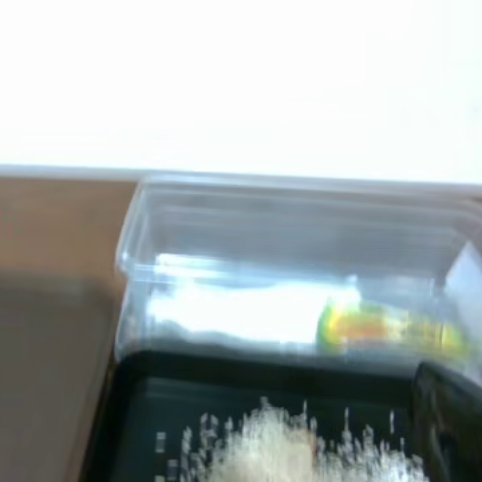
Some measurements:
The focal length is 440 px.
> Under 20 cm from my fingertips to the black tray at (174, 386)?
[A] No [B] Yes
A
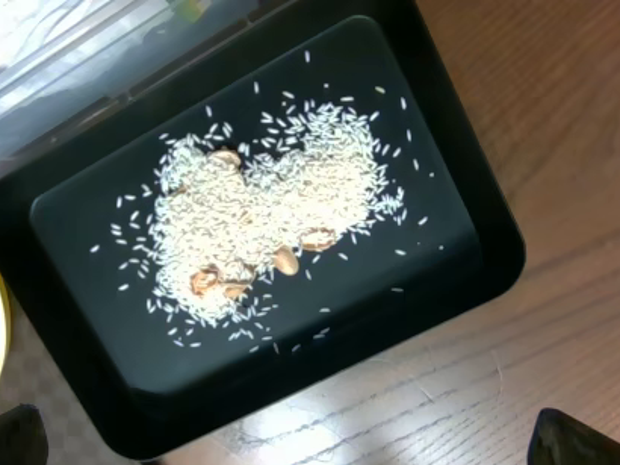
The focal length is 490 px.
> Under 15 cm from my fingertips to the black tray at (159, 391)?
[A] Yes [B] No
B
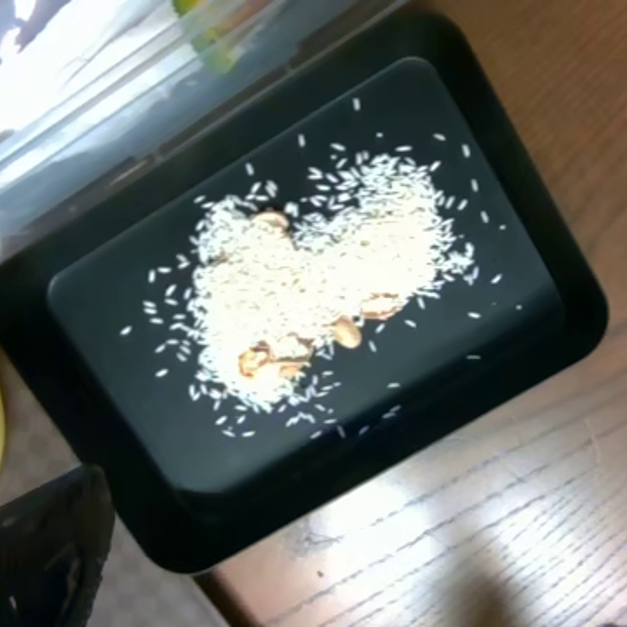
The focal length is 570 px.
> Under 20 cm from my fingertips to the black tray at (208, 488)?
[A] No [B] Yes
A
